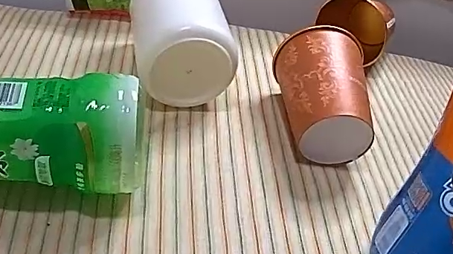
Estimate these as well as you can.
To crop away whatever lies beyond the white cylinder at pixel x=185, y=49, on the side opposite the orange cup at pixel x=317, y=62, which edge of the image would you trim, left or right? Left
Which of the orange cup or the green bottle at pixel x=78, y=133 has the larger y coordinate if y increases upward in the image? The orange cup
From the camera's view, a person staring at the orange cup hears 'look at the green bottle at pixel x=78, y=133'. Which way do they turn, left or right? Left
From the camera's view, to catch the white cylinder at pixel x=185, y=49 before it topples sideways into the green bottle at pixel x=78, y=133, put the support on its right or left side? Left
